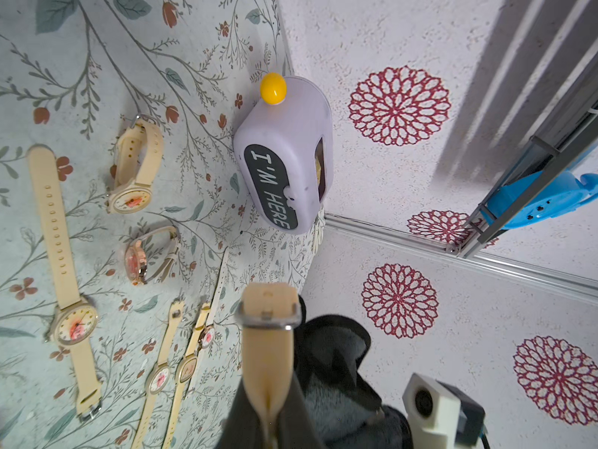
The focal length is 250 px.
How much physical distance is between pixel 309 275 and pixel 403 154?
48.7cm

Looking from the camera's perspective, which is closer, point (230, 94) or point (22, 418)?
point (22, 418)

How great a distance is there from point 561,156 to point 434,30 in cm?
21.0

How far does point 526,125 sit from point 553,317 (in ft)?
1.832

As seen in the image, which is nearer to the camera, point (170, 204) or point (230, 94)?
point (170, 204)

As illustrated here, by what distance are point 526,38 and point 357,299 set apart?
66.8cm

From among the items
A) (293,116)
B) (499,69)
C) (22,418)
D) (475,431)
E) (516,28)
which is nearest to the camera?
(22,418)

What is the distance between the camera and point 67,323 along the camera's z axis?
6.91 inches

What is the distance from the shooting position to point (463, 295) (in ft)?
2.546

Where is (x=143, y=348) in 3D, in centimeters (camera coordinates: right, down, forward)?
(-17.0, 12.6, 25.9)

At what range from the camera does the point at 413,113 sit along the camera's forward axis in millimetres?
468

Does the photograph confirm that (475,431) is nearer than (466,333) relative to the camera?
Yes

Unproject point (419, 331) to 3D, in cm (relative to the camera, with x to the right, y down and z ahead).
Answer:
(34.3, 29.0, 77.0)

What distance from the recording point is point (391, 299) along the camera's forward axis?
2.669 feet

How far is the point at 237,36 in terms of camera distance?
0.917 ft

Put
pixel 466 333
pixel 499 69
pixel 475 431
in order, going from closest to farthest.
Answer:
pixel 475 431
pixel 499 69
pixel 466 333

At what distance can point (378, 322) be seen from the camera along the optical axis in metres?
0.800

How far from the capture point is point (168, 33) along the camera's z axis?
0.658ft

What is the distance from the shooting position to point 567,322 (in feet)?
2.332

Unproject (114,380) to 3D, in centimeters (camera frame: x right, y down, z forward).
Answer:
(-18.4, 14.6, 23.4)

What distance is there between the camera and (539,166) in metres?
0.381

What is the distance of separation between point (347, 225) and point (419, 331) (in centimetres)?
35.5

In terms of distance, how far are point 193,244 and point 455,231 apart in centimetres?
67.7
